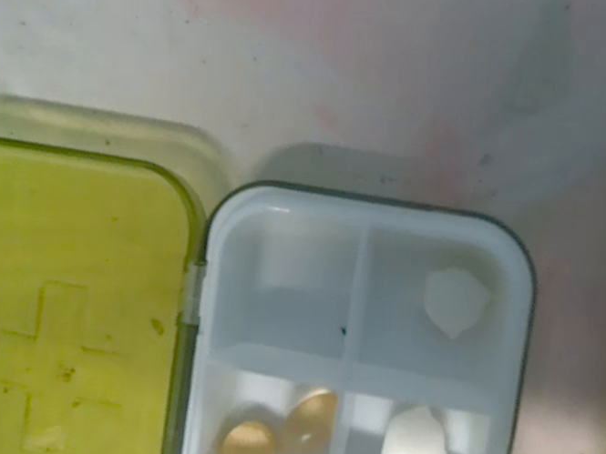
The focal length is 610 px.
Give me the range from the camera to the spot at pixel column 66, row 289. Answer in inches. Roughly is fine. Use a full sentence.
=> The spot at pixel column 66, row 289 is at a depth of 6 inches.
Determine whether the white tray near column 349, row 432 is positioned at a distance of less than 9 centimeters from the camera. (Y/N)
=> N
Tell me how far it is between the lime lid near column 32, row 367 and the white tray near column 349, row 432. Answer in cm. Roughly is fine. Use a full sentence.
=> The 3D distance between the lime lid near column 32, row 367 and the white tray near column 349, row 432 comes to 8 centimeters.
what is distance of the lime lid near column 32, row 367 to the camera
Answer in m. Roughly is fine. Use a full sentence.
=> The camera is separated from the lime lid near column 32, row 367 by 0.16 meters.
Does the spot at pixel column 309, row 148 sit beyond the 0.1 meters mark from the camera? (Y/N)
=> Y
